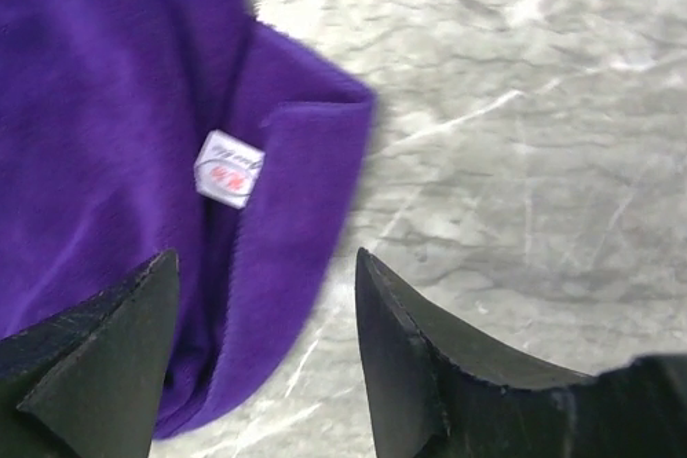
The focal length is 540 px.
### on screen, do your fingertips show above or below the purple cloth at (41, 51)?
Below.

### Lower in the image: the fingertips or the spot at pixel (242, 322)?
The spot at pixel (242, 322).

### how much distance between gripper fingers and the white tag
About 7.7 centimeters.

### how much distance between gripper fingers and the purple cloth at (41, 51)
About 13.5 centimeters.

